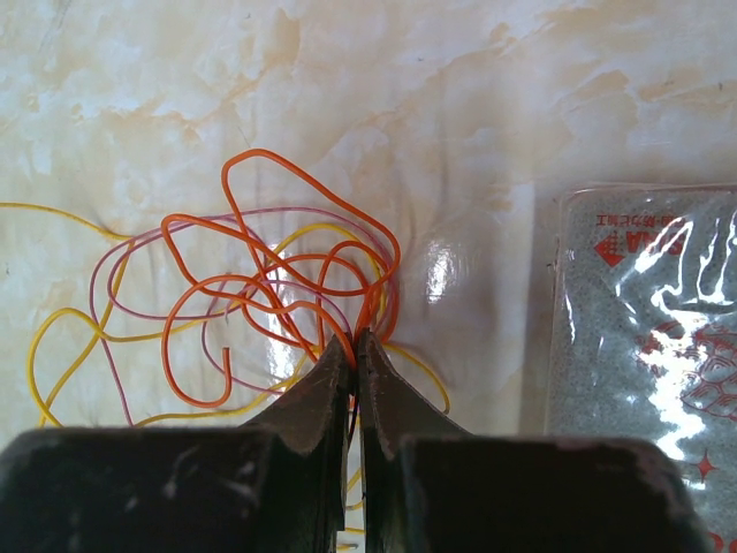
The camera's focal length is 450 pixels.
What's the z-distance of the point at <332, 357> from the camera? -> 116mm
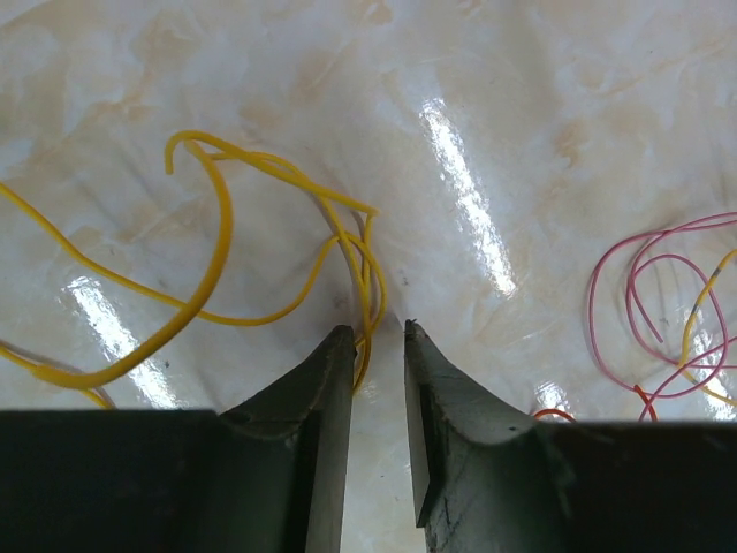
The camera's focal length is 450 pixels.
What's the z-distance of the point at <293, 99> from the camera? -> 134mm
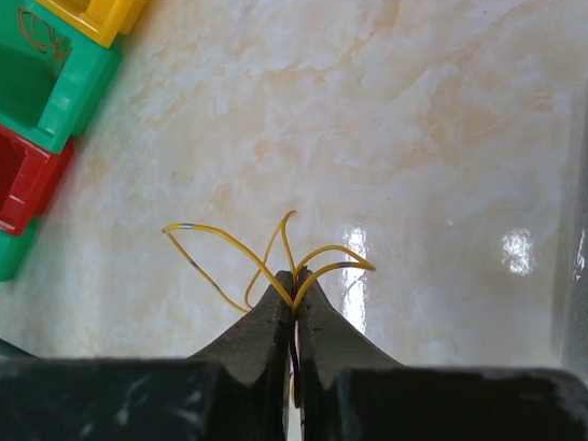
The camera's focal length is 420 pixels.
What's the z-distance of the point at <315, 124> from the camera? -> 257mm
